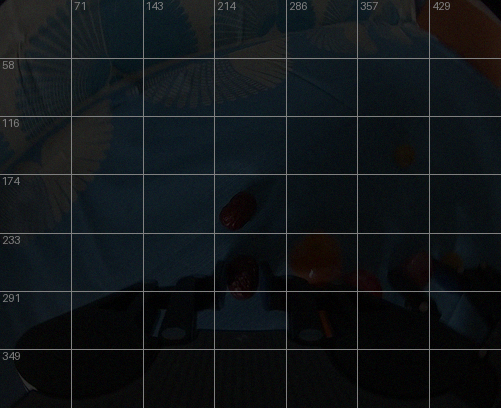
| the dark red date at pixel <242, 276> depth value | 0.134 metres |
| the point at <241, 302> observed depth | 0.151 metres |
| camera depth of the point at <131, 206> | 0.190 metres |
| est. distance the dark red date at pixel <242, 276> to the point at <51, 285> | 0.181 metres |
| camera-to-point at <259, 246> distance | 0.170 metres |
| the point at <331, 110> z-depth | 0.241 metres |
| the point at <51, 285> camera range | 0.153 metres |
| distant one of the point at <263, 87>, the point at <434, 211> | the point at <263, 87> |
